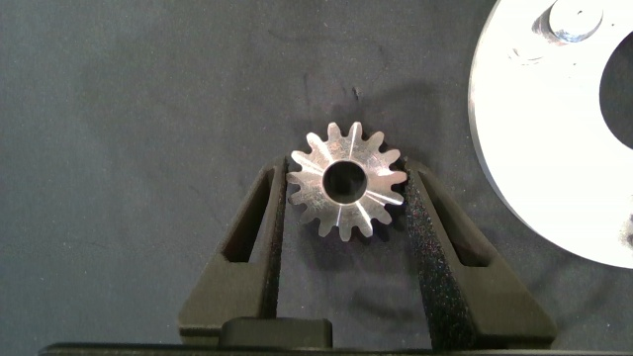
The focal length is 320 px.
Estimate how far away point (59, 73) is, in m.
0.139
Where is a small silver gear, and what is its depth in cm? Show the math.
Pixel: (341, 203)
Endpoints: (346, 136), (346, 240)
Apparent span = 240 - 136 = 104 px
True span ≈ 3.8 cm
Depth = focal length · true span / apparent span = 320 · 3.8 / 104 = 11.7 cm
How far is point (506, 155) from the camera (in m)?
0.122
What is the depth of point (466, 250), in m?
0.084
